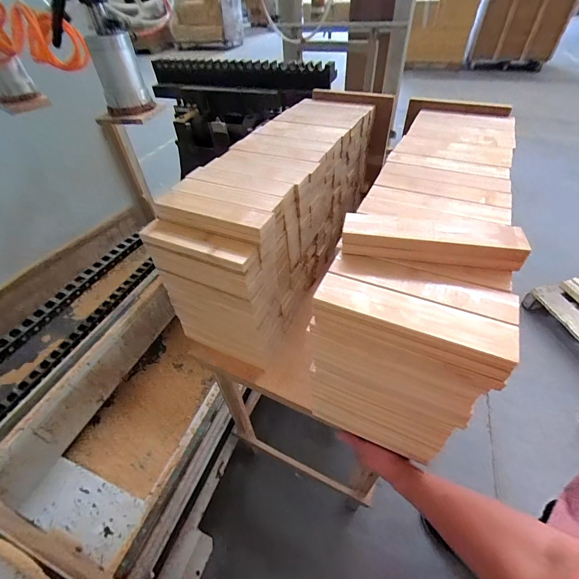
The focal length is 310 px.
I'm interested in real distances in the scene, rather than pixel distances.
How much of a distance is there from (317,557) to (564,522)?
64.6 centimetres

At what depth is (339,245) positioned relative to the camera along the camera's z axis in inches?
14.60

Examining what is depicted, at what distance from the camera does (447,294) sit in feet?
1.01

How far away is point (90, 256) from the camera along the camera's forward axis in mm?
1654

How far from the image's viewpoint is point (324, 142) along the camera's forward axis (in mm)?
587

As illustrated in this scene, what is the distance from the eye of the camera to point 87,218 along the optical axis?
153.3cm

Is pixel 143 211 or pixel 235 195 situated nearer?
pixel 235 195

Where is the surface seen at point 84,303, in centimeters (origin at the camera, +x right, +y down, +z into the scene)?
(-101.4, 6.9, 153.8)

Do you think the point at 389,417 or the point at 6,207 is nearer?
the point at 389,417

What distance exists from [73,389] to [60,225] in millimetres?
863

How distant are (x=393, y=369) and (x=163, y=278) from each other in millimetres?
387

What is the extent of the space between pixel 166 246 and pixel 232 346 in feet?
0.72

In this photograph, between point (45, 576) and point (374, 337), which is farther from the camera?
point (45, 576)

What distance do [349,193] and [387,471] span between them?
1.905ft

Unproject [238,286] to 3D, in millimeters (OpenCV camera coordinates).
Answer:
(-72, -4, 437)

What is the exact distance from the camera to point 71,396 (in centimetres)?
102.0

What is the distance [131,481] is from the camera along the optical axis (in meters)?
1.05

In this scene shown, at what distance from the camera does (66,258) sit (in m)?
1.55

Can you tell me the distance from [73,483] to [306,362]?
94.1 centimetres

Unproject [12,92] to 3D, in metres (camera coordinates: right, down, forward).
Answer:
(-0.527, -0.375, 0.593)

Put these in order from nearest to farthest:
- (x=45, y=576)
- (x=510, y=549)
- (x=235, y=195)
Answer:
(x=510, y=549)
(x=235, y=195)
(x=45, y=576)

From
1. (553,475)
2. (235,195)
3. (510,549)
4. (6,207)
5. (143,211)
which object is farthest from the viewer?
(143,211)

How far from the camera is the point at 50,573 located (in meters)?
0.54
